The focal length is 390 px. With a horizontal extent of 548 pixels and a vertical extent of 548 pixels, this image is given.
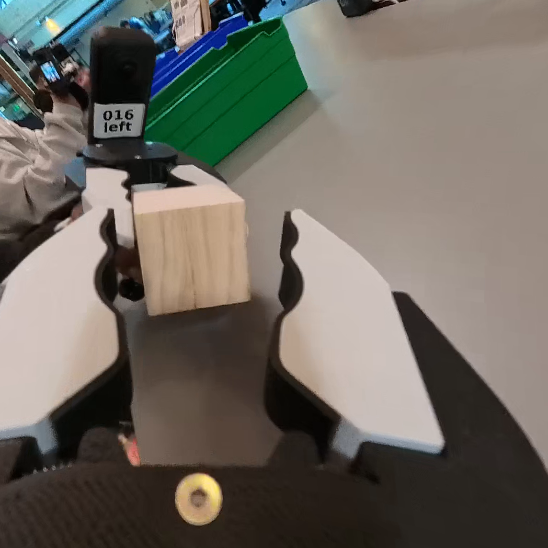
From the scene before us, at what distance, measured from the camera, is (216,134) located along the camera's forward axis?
503 mm

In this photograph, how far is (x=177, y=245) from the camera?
0.541 ft

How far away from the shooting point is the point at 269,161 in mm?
447

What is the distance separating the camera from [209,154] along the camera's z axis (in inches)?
20.18

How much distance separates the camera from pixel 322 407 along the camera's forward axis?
0.072 metres

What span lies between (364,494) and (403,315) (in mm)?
44

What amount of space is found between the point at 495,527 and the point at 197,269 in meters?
0.132

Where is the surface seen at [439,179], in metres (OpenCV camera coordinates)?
(0.110, -0.068, 0.286)

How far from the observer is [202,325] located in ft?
1.001

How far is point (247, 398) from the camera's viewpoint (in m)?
0.239

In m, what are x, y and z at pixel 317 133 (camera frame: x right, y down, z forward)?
(0.045, -0.157, 0.427)

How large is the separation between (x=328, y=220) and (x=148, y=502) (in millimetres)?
281

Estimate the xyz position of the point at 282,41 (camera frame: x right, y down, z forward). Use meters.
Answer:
(0.009, -0.306, 0.486)

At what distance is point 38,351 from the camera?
0.228 ft

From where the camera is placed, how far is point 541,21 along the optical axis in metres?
0.356
